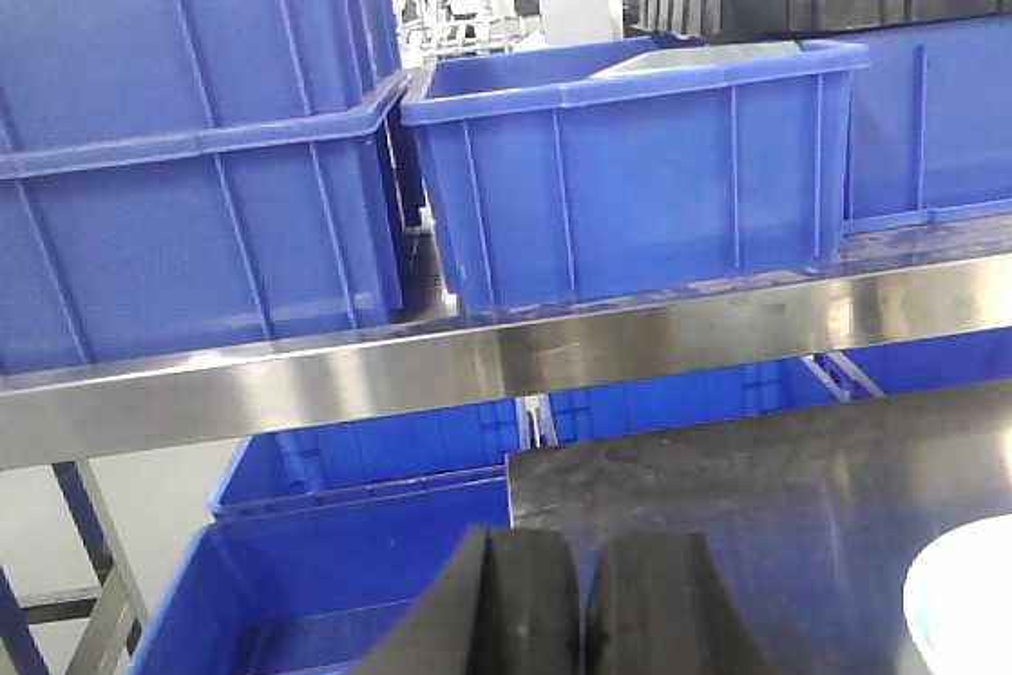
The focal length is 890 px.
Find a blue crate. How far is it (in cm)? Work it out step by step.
Location: (576, 189)
Edge pixels: (427, 190), (846, 142)
Size in the image = √((846 - 427)² + (190 - 142)²) = 422 px
Actual size ≈ 31.9 cm
Distance from the camera = focal length · actual size / size in the image = 890 · 31.9 / 422 = 67.3 cm
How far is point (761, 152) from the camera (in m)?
0.680
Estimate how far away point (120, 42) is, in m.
0.597
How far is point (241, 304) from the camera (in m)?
0.675
